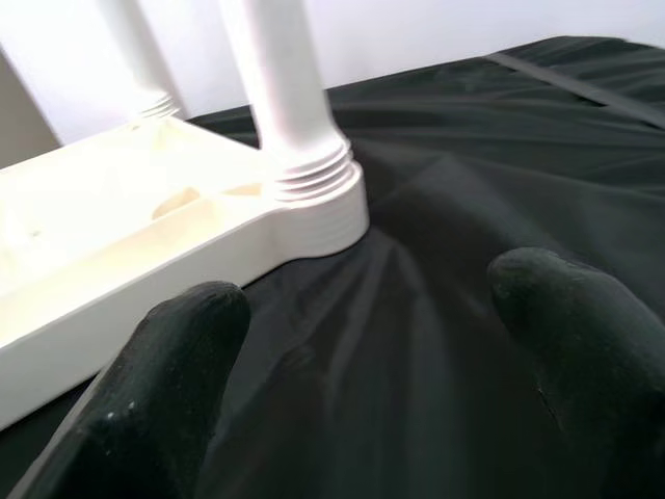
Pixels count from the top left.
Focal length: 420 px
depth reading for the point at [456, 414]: 15 centimeters.
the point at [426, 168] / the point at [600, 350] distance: 27 centimeters.
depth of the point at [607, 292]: 7 centimeters.
